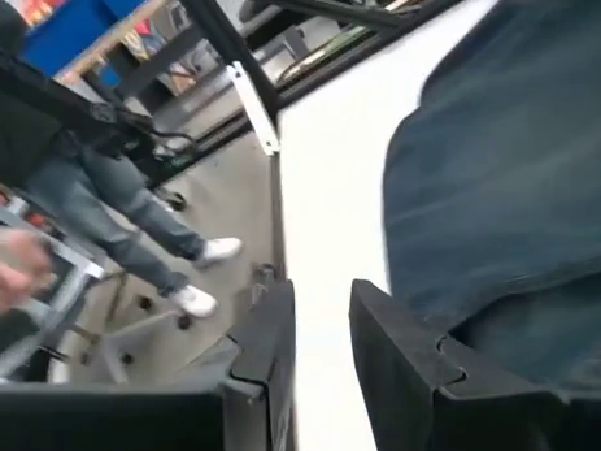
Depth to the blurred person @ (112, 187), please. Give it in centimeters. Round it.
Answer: 172
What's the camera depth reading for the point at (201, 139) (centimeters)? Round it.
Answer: 77
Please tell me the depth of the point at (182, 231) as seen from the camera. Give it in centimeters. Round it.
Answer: 200
